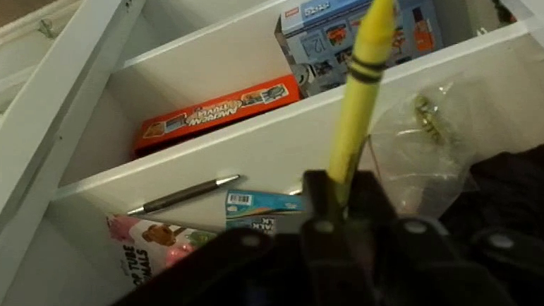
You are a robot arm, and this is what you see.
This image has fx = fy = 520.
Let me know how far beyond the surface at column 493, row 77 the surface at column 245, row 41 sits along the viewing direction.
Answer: 28.4 cm
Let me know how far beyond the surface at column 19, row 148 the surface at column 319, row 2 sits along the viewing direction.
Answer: 16.8 cm
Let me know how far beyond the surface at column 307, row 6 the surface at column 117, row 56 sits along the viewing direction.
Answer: 11.7 cm
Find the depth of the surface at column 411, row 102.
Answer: 48.2 cm
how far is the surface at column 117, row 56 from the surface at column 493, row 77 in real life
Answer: 57.3 cm
